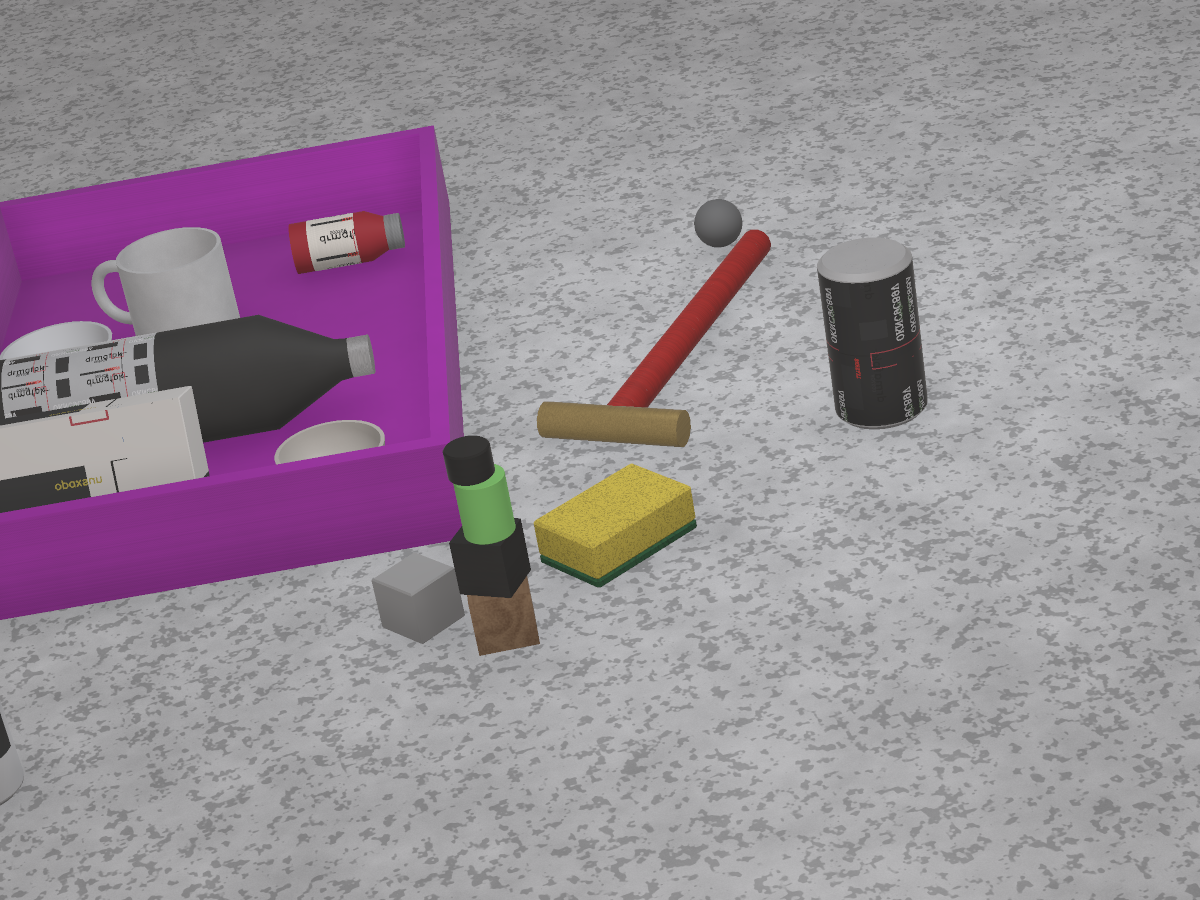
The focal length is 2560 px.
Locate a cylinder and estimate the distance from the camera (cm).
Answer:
(486,509), 158.5 cm

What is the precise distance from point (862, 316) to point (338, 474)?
37.4 cm

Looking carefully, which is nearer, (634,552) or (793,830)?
(793,830)

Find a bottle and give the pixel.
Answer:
(211, 359)

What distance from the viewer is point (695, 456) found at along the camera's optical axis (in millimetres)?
1815

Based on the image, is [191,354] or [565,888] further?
[191,354]

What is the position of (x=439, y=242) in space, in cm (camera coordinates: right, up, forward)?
(-12.7, 16.4, 202.9)

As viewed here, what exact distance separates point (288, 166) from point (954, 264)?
1.995ft

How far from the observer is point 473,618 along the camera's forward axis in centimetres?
161.8

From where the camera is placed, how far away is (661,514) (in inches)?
66.95

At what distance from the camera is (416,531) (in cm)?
176.0

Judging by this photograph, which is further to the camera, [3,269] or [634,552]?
[3,269]

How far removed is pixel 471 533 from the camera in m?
1.597

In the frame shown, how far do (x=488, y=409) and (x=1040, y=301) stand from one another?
0.426 m

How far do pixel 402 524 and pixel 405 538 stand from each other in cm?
1.1

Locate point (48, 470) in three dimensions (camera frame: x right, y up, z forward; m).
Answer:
(-0.382, -0.014, 1.775)

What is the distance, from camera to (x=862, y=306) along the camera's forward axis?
5.765ft

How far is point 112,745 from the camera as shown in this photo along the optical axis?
63.31 inches

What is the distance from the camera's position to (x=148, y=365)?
1897mm
